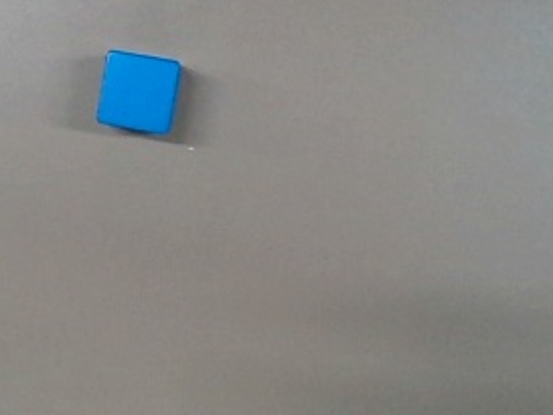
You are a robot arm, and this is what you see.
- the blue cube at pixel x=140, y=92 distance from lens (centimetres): 52.7
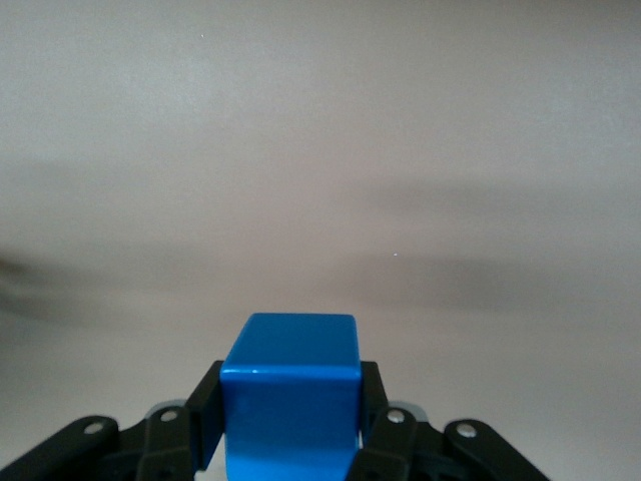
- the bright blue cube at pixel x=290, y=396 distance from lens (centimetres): 13.9
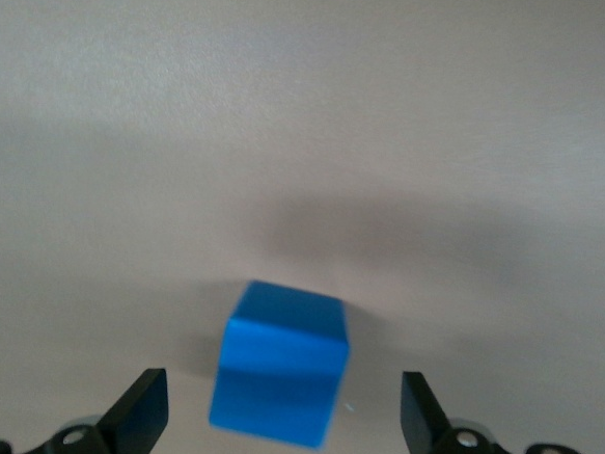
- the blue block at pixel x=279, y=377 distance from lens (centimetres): 16.1
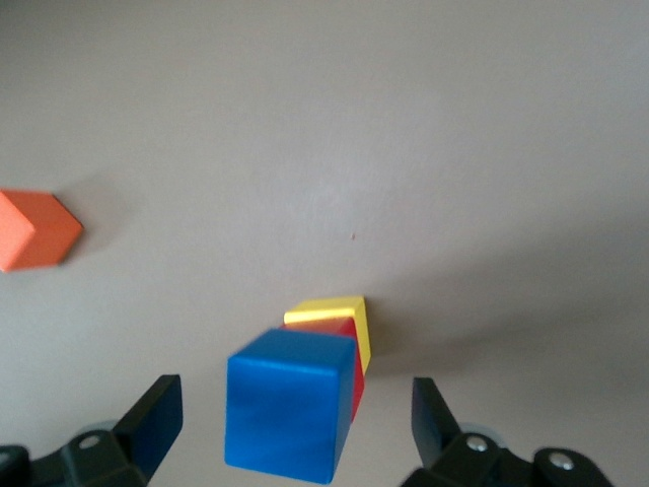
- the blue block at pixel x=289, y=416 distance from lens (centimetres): 15.6
